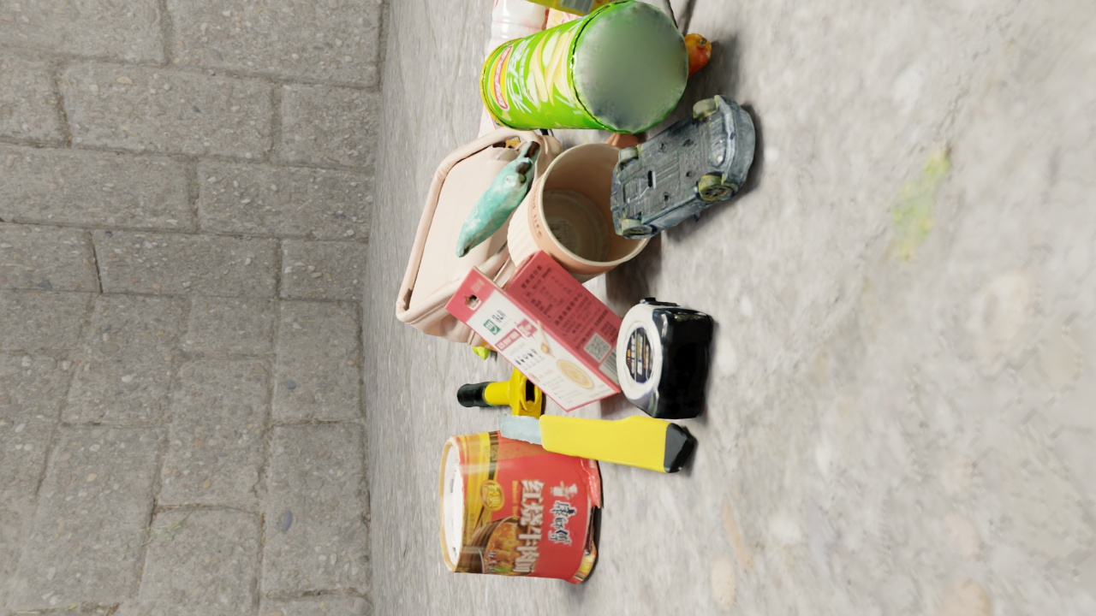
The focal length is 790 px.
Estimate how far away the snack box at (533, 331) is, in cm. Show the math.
Edges: (473, 268), (618, 393)
Real size: about 13.7 cm
Size in the image = sqrt((618 - 473)^2 + (393 - 268)^2) = 191 px
Depth = focal length * real size / size in the image = 790 * 13.7 / 191 = 56.7 cm
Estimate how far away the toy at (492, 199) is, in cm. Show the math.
Edges: (539, 146), (456, 256)
Real size: about 11.0 cm
Size in the image = sqrt((539 - 456)^2 + (256 - 146)^2) = 138 px
Depth = focal length * real size / size in the image = 790 * 11.0 / 138 = 63.0 cm
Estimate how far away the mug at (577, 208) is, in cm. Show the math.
Edges: (580, 144), (580, 281)
Real size: about 9.9 cm
Size in the image = 281 - 144 = 137 px
Depth = focal length * real size / size in the image = 790 * 9.9 / 137 = 57.1 cm
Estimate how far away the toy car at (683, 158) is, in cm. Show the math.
Edges: (612, 214), (754, 124)
Real size: about 9.8 cm
Size in the image = sqrt((754 - 612)^2 + (214 - 124)^2) = 168 px
Depth = focal length * real size / size in the image = 790 * 9.8 / 168 = 46.1 cm
